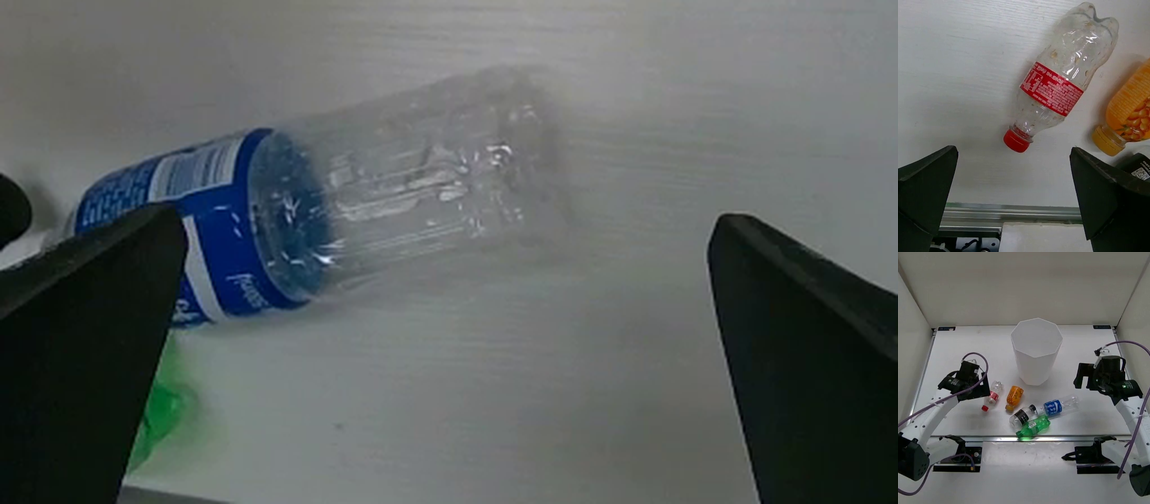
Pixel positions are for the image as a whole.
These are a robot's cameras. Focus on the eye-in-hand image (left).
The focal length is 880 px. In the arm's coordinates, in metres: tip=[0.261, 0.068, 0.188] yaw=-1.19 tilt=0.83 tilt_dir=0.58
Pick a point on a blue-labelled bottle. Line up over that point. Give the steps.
Blue-labelled bottle: at (325, 210)
Where the gripper would land: (568, 143)
Gap right in the picture ≈ -0.092 m
Gap up in the picture ≈ -0.027 m
Picture right, in the arm's axes = (cos(yaw), sin(yaw)) = (cos(-1.19), sin(-1.19)) = (0.372, -0.928)
Picture up, in the arm's axes = (-sin(yaw), cos(yaw)) = (0.928, 0.372)
Move = gap right × picture right + gap up × picture up = -0.092 × (0.372, -0.928) + (-0.027) × (0.928, 0.372) = (-0.059, 0.075) m
Target = tip + move = (0.261, 0.068) + (-0.059, 0.075) = (0.202, 0.143) m
Length of the move = √((-0.059)² + 0.075²) = 0.095 m
Lined up before moving (within 0.02 m)? 0.095 ≥ 0.02, so no
